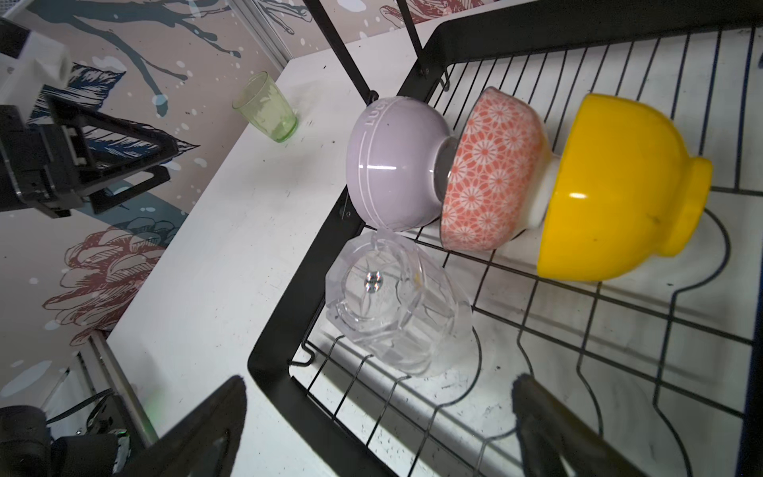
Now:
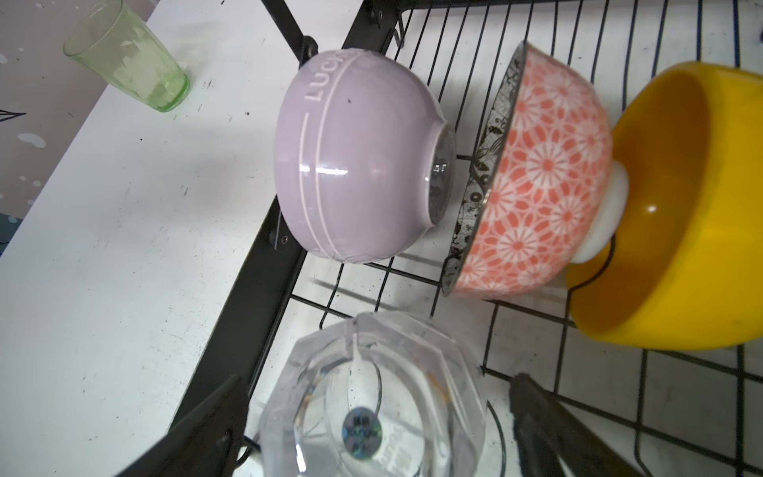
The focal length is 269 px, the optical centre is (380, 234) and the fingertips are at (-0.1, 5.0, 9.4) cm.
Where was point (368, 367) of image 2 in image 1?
[380, 253]
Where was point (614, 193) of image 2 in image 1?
[546, 174]
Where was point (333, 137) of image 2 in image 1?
[377, 146]
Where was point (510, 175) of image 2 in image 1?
[463, 157]
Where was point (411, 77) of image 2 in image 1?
[433, 110]
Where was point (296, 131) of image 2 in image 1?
[358, 143]
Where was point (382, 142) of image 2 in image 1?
[409, 149]
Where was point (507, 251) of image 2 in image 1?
[466, 202]
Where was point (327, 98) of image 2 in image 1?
[376, 123]
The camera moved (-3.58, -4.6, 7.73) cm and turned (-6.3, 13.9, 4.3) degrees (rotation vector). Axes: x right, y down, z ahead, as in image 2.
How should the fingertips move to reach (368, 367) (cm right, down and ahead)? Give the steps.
Same point in image 1: (380, 253)
Lens distortion: small
Without the rotation = (380, 253) rotated by (6.3, -13.9, -4.3) degrees = (314, 226)
Parallax in y = 226 - 367 = -141 px
Pixels from centre = 226 - 234 = -8 px
Depth = (focal length * move down - pixels from centre * move ahead) / parallax = (269 * (-4.6) - (-8) * 7.73) / (-141) = (-1237.4 - (-61.84)) / (-141) = -1175.56 / (-141) = 8.3 cm
Right of the camera: about -0.4 cm
Down from the camera: about 3.9 cm
From the fingertips = (right, down, depth) - fingertips = (-0.4, 3.9, 8.3) - (-0.1, 5.0, 9.4) = (-0.3, -1.1, -1.1) cm
Would closing now pinch that exact spot? maybe
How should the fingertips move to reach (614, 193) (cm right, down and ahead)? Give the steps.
Same point in image 1: (546, 174)
Lens distortion: small
Without the rotation = (546, 174) rotated by (6.3, -13.9, -4.3) degrees = (464, 141)
Parallax in x = 464 - 614 = -150 px
Pixels from centre = 464 - 380 = 84 px
Depth = (focal length * move right - pixels from centre * move ahead) / parallax = (269 * (-3.58) - 84 * 7.73) / (-150) = (-963.02 - 649.32) / (-150) = -1612.34 / (-150) = 10.7 cm
Right of the camera: about 9.4 cm
Down from the camera: about -1.5 cm
From the fingertips = (right, down, depth) - fingertips = (9.4, -1.5, 10.7) - (-0.1, 5.0, 9.4) = (9.5, -6.5, 1.3) cm
Would closing now pinch that exact spot? no
